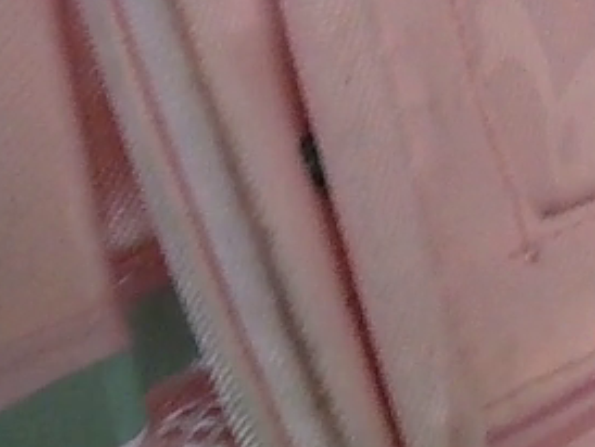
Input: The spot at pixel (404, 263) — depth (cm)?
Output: 9.6
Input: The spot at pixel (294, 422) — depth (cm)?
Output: 9.3
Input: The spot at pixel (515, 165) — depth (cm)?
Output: 10.8
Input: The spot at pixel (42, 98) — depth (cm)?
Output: 8.5
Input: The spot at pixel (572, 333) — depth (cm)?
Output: 11.0
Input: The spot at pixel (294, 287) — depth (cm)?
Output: 9.1
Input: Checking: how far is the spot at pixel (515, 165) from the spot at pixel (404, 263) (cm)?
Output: 2.3
